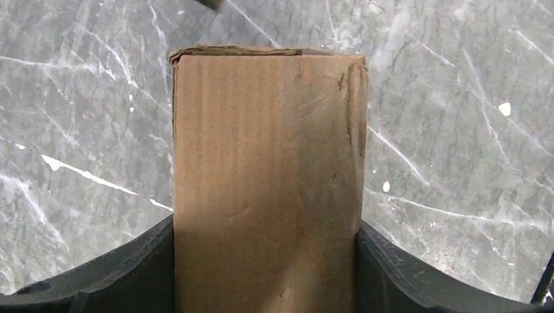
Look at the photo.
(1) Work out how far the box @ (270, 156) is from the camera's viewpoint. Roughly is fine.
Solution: 12cm
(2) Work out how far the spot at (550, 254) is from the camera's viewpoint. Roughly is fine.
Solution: 27cm
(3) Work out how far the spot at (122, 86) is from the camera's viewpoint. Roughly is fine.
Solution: 34cm
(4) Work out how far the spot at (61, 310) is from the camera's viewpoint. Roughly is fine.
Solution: 6cm
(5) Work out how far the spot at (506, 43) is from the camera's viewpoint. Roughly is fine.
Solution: 28cm
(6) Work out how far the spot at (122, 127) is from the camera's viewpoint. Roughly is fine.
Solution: 34cm
